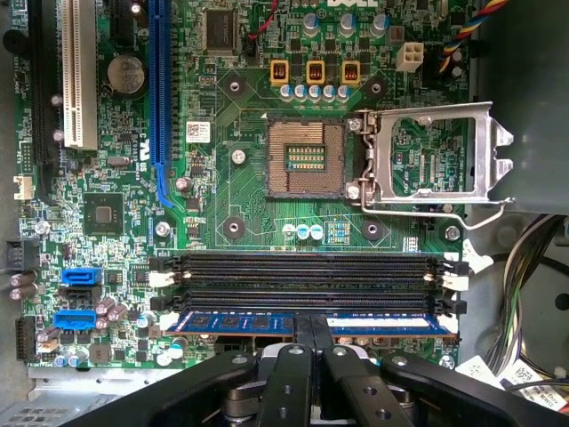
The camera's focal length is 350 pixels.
1. So how far away from us is the point at [191, 153] in this picture? No need to be exact.
I'd say 19 centimetres.
2. What's the range from the camera to the ram near [241, 322]? No need to be exact.
18 centimetres or so.
3. Find the depth of the point at [262, 177]. No need to be exact.
Estimated at 19 centimetres.
